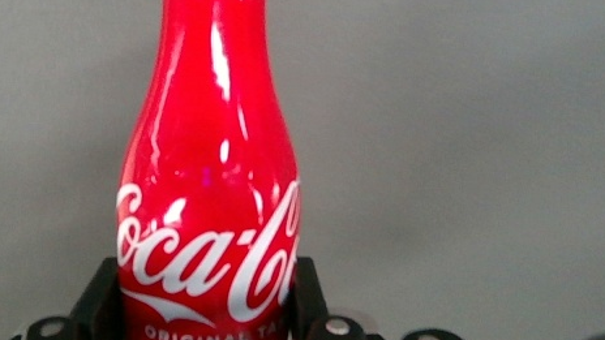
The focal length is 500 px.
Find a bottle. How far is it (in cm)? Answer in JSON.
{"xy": [207, 197], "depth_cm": 10.8}
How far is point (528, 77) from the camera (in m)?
0.30
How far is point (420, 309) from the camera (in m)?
0.34
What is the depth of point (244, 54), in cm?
11.2
